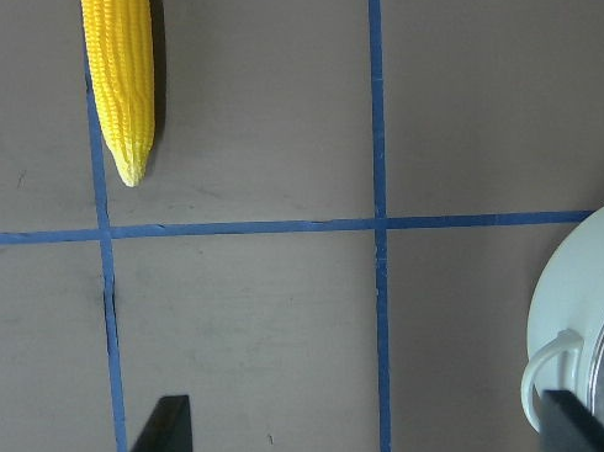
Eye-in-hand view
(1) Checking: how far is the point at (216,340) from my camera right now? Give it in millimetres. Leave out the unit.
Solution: 513
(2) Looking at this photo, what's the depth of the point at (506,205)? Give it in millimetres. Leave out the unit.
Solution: 476
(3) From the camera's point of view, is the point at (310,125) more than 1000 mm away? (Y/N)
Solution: N.
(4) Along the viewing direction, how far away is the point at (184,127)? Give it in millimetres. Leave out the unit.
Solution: 485
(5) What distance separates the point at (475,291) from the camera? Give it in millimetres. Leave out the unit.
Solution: 490
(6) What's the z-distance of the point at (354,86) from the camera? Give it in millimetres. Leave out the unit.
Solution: 468
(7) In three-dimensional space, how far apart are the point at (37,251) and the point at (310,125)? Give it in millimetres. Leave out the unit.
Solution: 265
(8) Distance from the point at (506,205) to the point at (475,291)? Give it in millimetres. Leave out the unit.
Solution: 79
